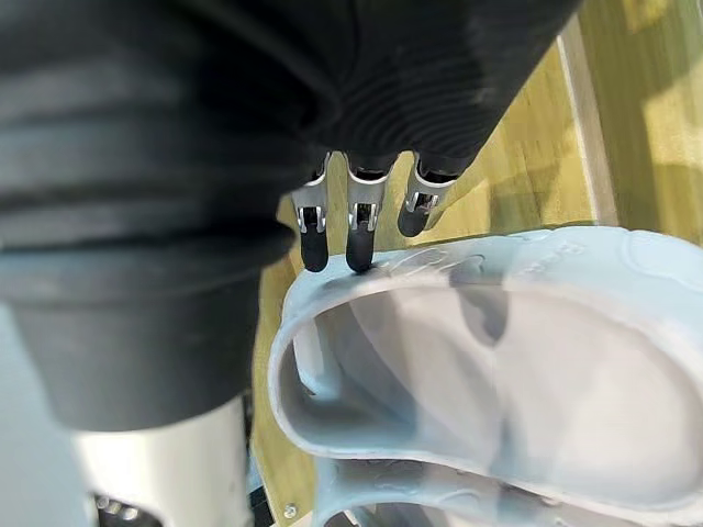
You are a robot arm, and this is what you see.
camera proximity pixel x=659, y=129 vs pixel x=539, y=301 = pixel x=539, y=301
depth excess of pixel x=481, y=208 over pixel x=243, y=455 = 165 mm
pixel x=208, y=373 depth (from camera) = 56 mm
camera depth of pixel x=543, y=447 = 112 mm
